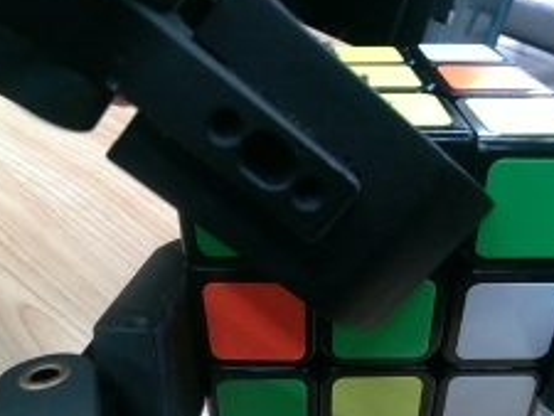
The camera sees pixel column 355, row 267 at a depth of 6.4 centimeters.
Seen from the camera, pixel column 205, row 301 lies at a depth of 7.9 centimeters.
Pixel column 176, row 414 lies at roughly 7.4 centimeters from the camera.
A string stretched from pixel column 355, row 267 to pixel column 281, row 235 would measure 1.0 centimeters.
